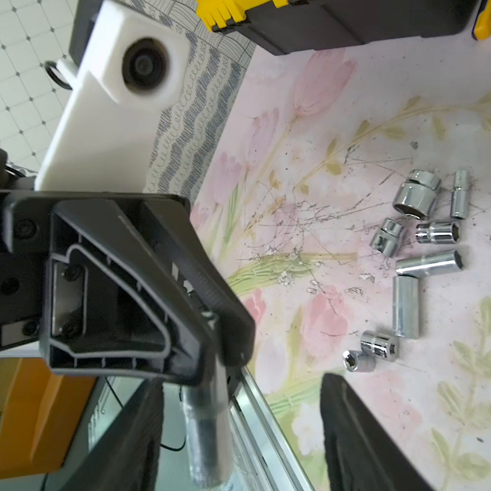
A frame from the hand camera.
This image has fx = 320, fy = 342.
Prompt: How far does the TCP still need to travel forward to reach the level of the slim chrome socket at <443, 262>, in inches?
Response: 5.8 inches

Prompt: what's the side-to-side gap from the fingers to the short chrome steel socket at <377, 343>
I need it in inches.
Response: 4.7 inches right

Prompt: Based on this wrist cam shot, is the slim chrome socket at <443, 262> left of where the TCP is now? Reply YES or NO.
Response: NO

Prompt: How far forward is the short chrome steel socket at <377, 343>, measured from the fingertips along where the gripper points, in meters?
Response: 0.138 meters

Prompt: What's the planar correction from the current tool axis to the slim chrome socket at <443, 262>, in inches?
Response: 6.3 inches right / 2.3 inches down

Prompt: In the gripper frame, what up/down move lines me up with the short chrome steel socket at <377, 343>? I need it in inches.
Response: 5.2 inches down

